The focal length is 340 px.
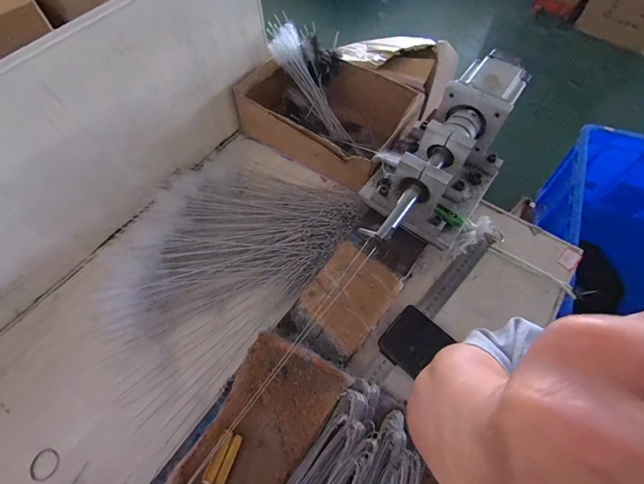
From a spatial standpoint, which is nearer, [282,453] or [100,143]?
[282,453]

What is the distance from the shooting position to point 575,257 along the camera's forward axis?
0.53 metres

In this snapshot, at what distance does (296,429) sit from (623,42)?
255.3cm

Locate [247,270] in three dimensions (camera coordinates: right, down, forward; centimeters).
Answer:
(-10.9, 4.1, 49.8)

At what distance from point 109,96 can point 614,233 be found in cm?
118.3

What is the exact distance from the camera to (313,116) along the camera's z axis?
0.62 metres

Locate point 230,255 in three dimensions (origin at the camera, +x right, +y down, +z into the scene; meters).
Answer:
(-0.134, 0.019, 0.500)

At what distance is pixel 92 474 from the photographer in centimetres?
39.6

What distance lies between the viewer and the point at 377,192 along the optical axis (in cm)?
47.9

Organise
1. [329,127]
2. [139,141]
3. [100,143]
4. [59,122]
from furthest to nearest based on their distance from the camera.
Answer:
[329,127], [139,141], [100,143], [59,122]

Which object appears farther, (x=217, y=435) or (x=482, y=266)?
(x=482, y=266)

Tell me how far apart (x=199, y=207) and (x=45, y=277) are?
0.23 m

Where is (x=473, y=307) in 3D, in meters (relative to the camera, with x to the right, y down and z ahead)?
(0.211, 0.092, 0.493)

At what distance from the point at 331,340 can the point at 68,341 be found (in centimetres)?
35.7

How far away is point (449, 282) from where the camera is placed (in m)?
0.51

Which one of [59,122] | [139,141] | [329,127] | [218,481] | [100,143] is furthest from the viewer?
[329,127]

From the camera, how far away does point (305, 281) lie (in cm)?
51.2

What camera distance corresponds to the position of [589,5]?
74.25 inches

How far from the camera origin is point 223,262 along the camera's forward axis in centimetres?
49.4

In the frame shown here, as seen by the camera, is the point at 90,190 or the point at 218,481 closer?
the point at 218,481

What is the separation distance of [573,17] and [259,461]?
274.8 cm

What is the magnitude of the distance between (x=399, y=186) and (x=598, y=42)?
93.57 inches

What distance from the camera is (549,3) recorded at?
6.561ft
